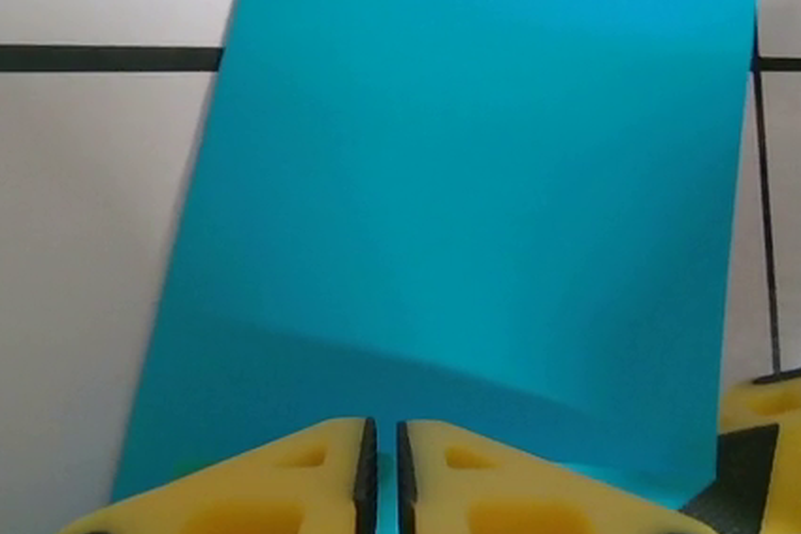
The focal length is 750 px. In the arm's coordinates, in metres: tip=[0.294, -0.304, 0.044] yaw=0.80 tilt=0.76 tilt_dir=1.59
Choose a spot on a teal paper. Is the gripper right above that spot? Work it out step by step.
Teal paper: at (458, 210)
Going straight down, the gripper lands at: (294, 410)
Offset right in the picture ≈ 0.029 m
Offset up in the picture ≈ 0.031 m
Picture right, in the arm's axes = (cos(yaw), sin(yaw)) = (cos(0.80), sin(0.80)) = (0.697, 0.717)
Picture up, in the arm's axes = (-sin(yaw), cos(yaw)) = (-0.717, 0.697)
Move = offset right × picture right + offset up × picture up = 0.029 × (0.697, 0.717) + 0.031 × (-0.717, 0.697) = (-0.002, 0.042) m
Goal = tip + move = (0.294, -0.304) + (-0.002, 0.042) = (0.292, -0.262) m
Length of the move = √((-0.002)² + 0.042²) = 0.042 m
Lined up (within 0.02 m)? 0.042 ≥ 0.02, so no
